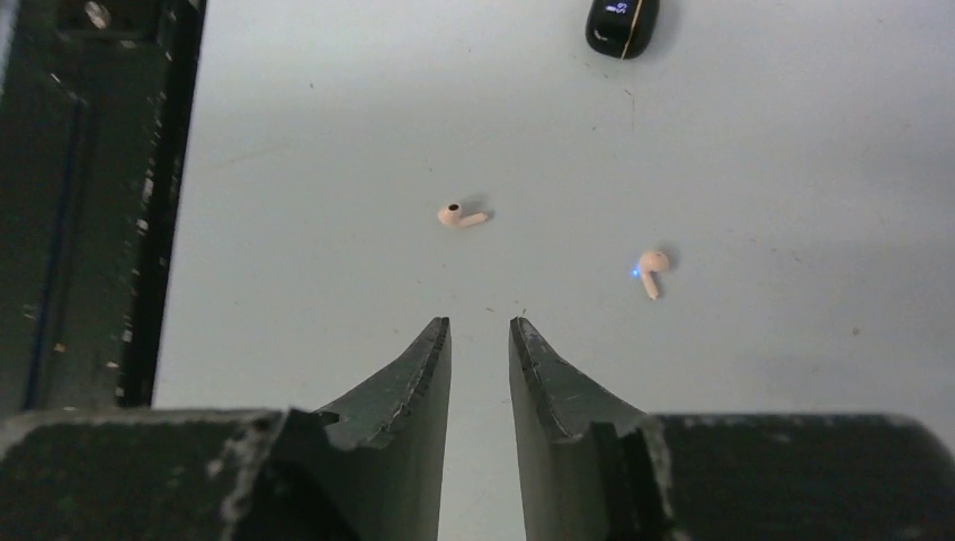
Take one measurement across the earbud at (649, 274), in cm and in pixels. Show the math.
Actual size ≈ 2.5 cm
Edges: (645, 288), (658, 251)
Size in the image = √((658 − 645)² + (288 − 251)²) = 39 px
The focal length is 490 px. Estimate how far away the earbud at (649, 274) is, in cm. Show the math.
Distance = focal length × actual size / size in the image = 490 × 2.5 / 39 = 31.4 cm
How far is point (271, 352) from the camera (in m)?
0.319
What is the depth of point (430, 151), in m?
0.332
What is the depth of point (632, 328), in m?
0.312
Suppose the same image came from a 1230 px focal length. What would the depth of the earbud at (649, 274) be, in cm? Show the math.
Distance = focal length × actual size / size in the image = 1230 × 2.5 / 39 = 78.8 cm
